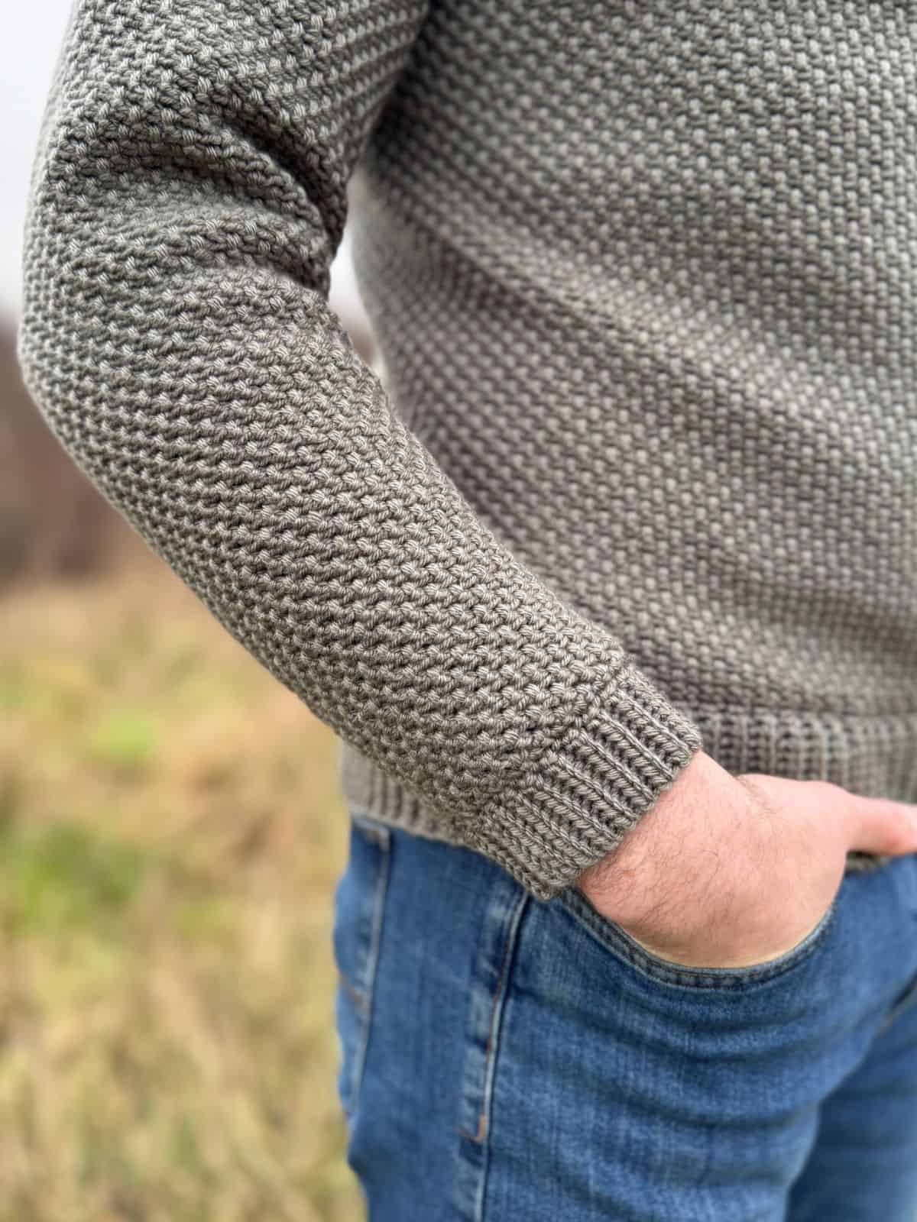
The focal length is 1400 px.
Seen from the camera, the pocket opening seam located at column 685, row 971 lies at a depth of 23 inches.
Comparing how far the ribbed sleeve cuff located at column 588, row 786 and the point at column 414, row 395 are from the camera, the farther is the point at column 414, row 395.
The distance from the point at column 645, row 910 to the ribbed sleeve cuff located at column 588, row 786 is 2 inches.
